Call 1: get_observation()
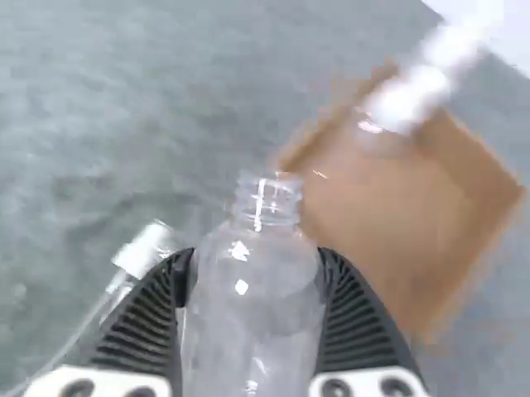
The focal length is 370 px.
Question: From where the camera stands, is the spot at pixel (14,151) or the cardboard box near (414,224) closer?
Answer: The spot at pixel (14,151).

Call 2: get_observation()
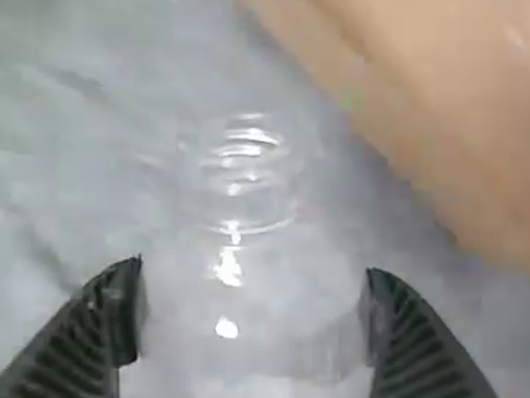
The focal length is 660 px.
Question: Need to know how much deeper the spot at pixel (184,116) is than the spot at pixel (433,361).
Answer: About 13.1 cm.

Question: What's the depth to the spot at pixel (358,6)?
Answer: About 27.1 cm.

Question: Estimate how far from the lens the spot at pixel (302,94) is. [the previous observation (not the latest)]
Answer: About 34.1 cm.

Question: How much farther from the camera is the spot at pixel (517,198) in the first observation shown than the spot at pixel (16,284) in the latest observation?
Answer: 7.8 cm.

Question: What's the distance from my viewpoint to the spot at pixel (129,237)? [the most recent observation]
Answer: About 23.4 cm.

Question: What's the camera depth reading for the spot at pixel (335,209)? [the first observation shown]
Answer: About 32.2 cm.

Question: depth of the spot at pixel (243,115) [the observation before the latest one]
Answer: About 32.2 cm.

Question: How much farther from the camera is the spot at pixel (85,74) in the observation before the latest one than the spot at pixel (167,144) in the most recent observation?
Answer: 6.7 cm.

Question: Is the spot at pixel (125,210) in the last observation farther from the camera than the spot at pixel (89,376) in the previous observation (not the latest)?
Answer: Yep.

